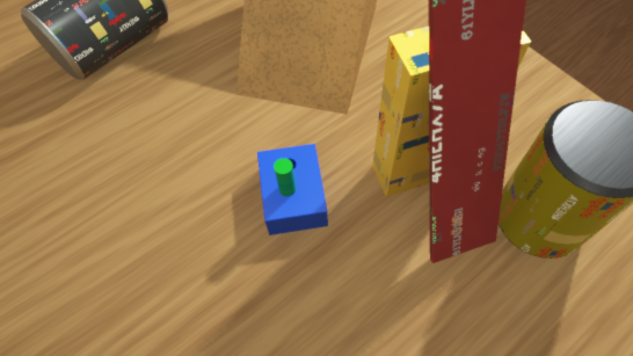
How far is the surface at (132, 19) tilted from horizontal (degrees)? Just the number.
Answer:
80
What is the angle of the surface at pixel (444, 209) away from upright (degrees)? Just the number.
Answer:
23
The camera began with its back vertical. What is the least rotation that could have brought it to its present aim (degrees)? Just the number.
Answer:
60
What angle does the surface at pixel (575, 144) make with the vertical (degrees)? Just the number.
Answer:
90
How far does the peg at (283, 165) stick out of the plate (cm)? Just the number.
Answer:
3.5
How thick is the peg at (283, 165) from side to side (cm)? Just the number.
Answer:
1.4
